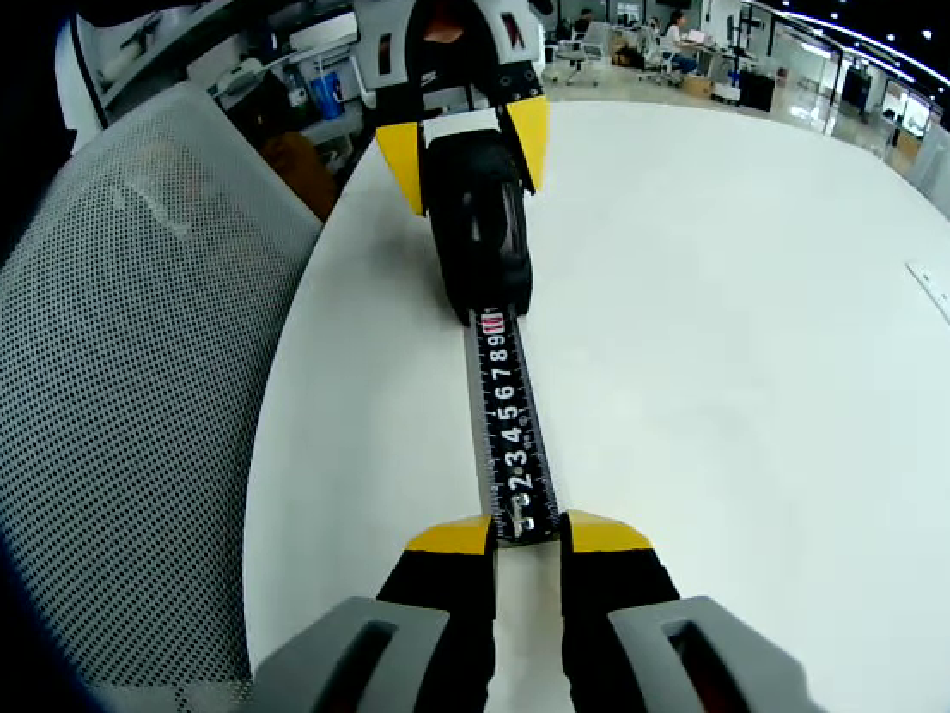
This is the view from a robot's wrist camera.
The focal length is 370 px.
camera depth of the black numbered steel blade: 0.127 m
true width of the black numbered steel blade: 0.021 m
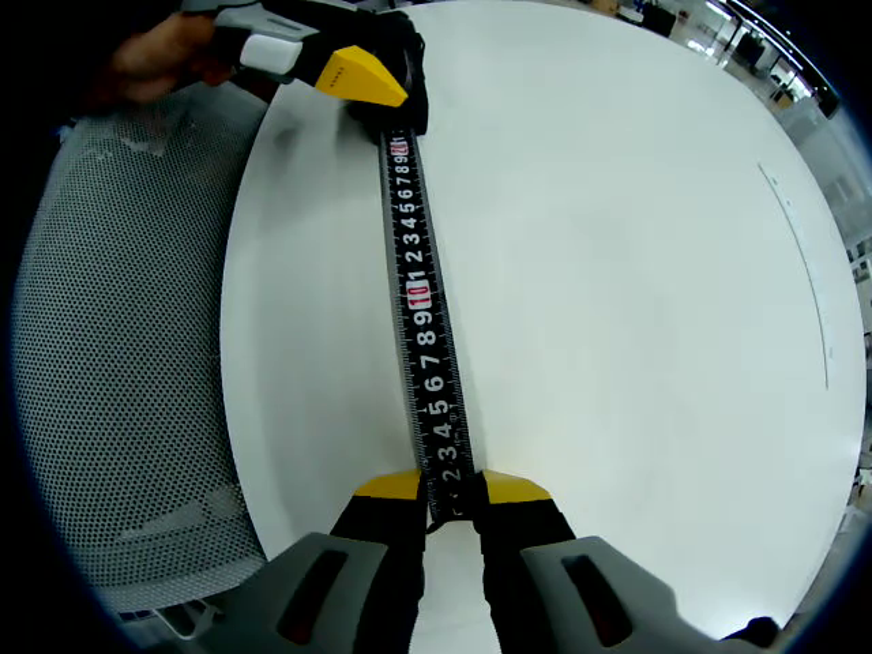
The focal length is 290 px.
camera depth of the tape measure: 0.125 m
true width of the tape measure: 0.023 m
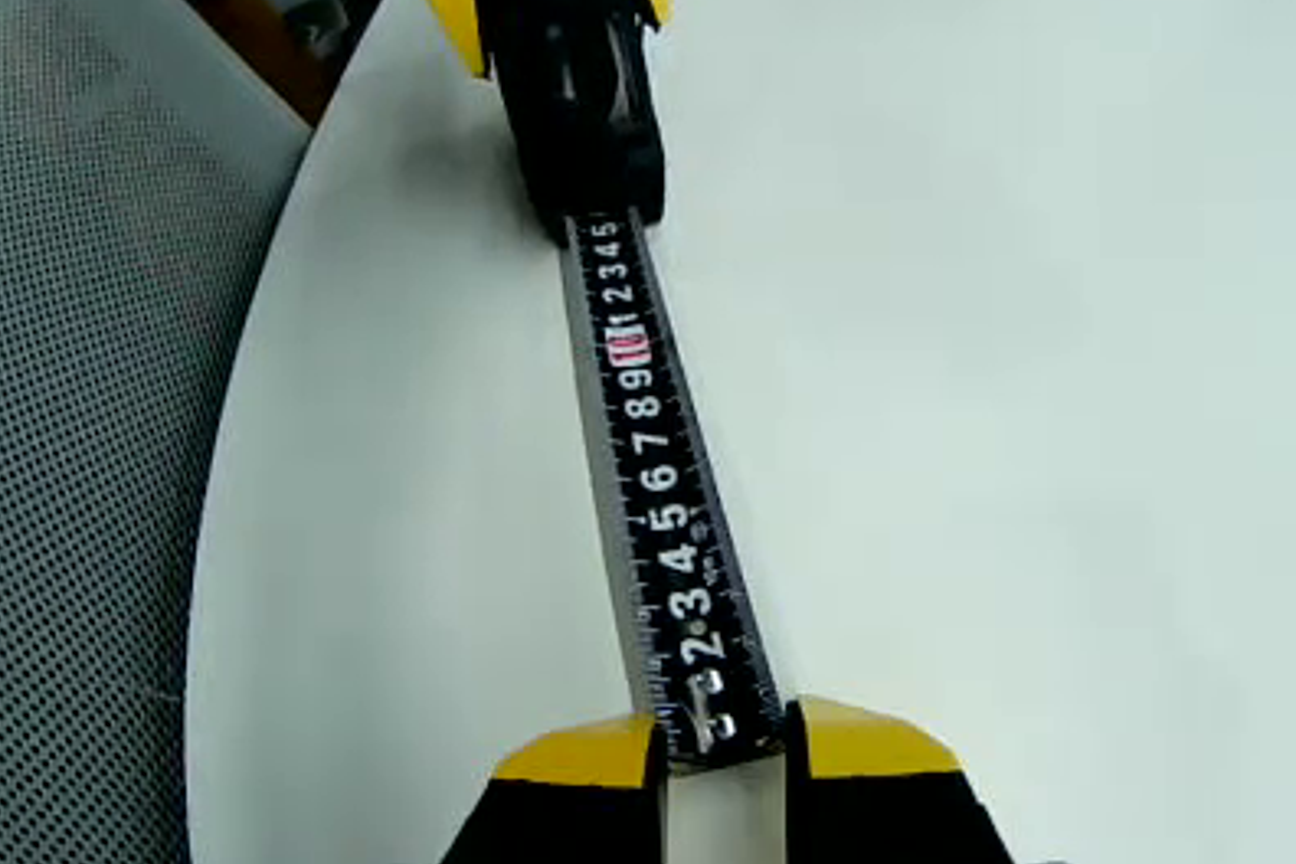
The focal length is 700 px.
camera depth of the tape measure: 0.134 m
